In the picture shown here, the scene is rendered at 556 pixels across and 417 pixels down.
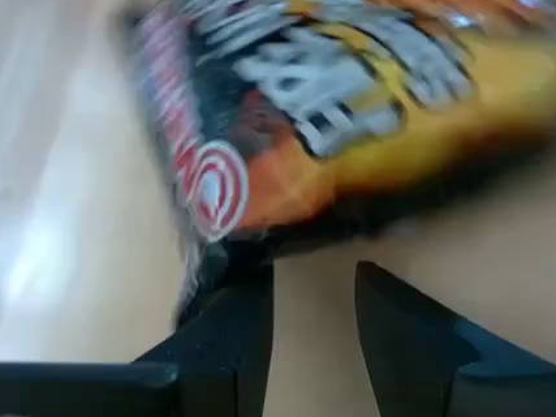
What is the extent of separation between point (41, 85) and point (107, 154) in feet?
0.319

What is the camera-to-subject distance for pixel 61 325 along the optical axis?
0.582 ft

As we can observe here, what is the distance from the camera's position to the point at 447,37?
89mm

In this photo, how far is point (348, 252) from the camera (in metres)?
0.125

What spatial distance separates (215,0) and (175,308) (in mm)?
102

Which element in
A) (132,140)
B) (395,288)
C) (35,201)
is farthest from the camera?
(35,201)

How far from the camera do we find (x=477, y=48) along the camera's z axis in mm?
87

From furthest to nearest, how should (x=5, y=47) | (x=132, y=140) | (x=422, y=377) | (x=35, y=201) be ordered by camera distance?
1. (x=5, y=47)
2. (x=35, y=201)
3. (x=132, y=140)
4. (x=422, y=377)

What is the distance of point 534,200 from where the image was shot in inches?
4.14

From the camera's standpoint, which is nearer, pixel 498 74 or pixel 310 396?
pixel 498 74

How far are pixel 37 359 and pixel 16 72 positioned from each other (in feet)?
0.640

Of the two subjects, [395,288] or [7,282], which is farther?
[7,282]

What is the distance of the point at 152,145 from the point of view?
0.599 feet

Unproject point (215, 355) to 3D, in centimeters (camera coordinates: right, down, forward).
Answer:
(-0.9, 2.1, 6.1)

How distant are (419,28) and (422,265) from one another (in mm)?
59

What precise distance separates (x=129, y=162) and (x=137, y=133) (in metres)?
0.014

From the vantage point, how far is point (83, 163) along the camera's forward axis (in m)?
0.205

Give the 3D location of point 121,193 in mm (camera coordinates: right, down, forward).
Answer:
(-69, -7, 184)

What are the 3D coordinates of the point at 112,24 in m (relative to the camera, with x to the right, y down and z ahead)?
(-0.092, -0.102, 0.231)

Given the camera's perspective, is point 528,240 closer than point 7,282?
Yes

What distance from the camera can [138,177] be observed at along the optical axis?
0.596 ft

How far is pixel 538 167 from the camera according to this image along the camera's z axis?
107 millimetres

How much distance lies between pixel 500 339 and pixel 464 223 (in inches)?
1.98
